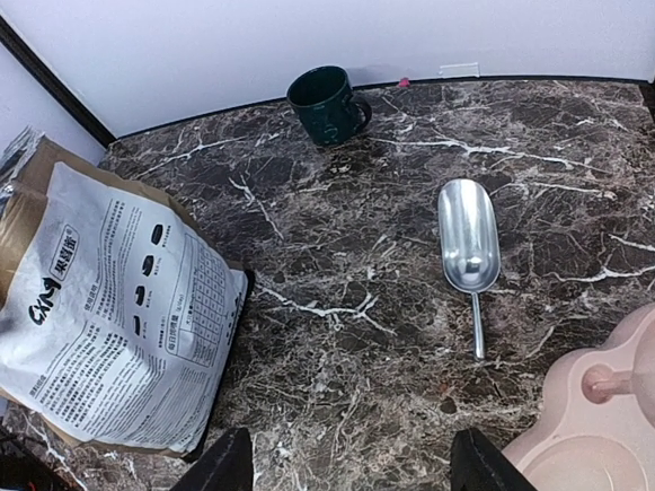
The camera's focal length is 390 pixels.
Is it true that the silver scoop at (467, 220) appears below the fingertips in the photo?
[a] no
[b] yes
a
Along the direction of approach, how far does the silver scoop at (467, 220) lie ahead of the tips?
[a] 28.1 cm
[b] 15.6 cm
a
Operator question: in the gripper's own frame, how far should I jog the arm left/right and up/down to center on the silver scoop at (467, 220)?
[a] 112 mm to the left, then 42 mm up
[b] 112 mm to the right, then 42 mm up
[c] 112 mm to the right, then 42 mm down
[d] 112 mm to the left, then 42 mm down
c
